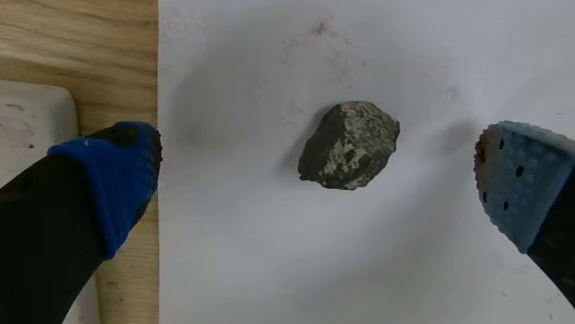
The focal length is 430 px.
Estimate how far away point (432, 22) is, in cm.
10.9
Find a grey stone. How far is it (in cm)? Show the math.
Position in the image: (350, 146)
Edge pixels: (317, 128), (381, 170)
Span in the image = sqrt((381 - 317)**2 + (170 - 128)**2) = 77 px
True span ~ 1.9 cm
Distance = focal length * true span / span in the image = 430 * 1.9 / 77 = 10.6 cm
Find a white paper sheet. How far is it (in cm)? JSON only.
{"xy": [384, 287], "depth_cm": 14.6}
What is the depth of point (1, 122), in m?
0.11
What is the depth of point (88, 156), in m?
0.09
